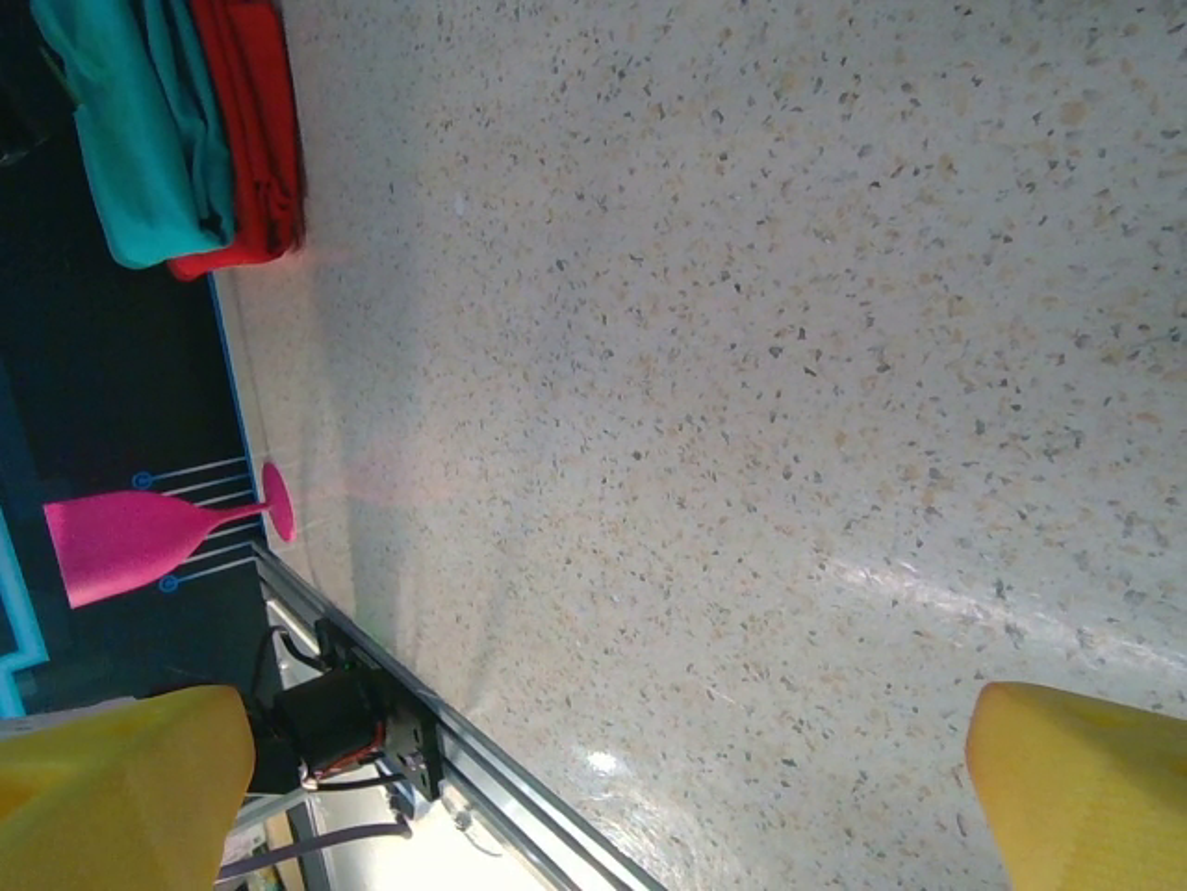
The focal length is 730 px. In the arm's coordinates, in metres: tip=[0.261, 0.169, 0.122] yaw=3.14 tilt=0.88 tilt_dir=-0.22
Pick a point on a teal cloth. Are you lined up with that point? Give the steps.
Teal cloth: at (145, 119)
Going straight down, the gripper lands at: (990, 508)
Offset right in the picture ≈ -0.420 m
Offset up in the picture ≈ 0.124 m
Picture right, in the arm's axes = (cos(yaw), sin(yaw)) = (cos(3.14), sin(3.14)) = (-1.000, 0.002)
Picture up, in the arm's axes = (-sin(yaw), cos(yaw)) = (-0.002, -1.000)
Move = offset right * picture right + offset up * picture up = -0.420 * (-1.000, 0.002) + 0.124 * (-0.002, -1.000) = (0.420, -0.125) m
Goal = tip + move = (0.261, 0.169) + (0.420, -0.125) = (0.681, 0.044) m
Length of the move = sqrt(0.420^2 + (-0.125)^2) = 0.438 m
Lined up (within 0.02 m)? 0.438 >= 0.02, so no
